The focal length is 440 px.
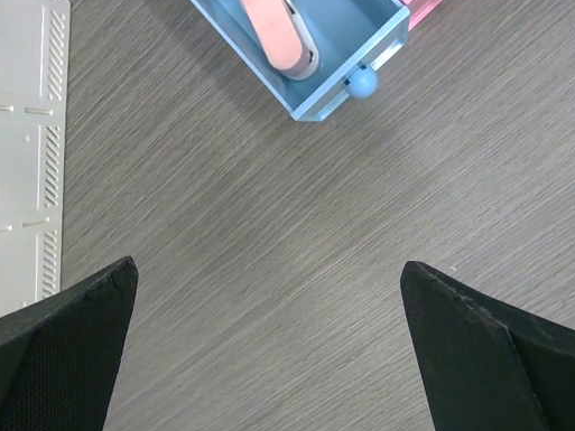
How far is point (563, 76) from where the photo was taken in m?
0.26

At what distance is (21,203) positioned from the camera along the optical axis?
0.30 metres

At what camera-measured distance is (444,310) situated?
0.375 ft

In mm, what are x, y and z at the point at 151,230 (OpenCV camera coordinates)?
(-103, 11, 333)

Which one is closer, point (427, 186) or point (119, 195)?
point (427, 186)

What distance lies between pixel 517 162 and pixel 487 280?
7.8cm

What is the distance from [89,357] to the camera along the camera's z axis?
10.9 centimetres

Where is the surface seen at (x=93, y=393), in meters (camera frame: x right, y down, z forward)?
(-0.050, 0.046, 0.112)

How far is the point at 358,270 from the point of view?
306mm

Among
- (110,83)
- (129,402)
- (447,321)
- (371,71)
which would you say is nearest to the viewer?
(447,321)

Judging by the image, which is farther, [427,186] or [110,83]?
[110,83]

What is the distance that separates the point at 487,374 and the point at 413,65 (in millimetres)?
230

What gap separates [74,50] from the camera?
0.32 metres

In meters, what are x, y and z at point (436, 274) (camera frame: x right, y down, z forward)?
(0.043, 0.017, 0.127)

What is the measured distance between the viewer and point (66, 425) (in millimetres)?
97

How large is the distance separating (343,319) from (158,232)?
0.497ft

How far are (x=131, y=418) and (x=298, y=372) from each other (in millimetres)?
152

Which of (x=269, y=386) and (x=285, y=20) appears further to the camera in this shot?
(x=269, y=386)

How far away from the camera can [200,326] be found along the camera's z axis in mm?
337

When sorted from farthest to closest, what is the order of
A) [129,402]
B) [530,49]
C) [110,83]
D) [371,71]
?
[129,402] → [110,83] → [530,49] → [371,71]

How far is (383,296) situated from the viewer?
30.6cm

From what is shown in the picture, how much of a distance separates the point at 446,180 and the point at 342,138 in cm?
7.3

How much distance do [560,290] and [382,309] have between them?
0.11 m
